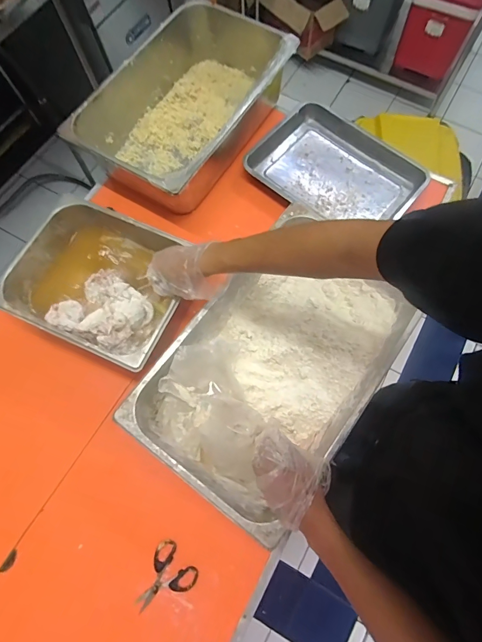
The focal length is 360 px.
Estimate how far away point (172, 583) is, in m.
0.63
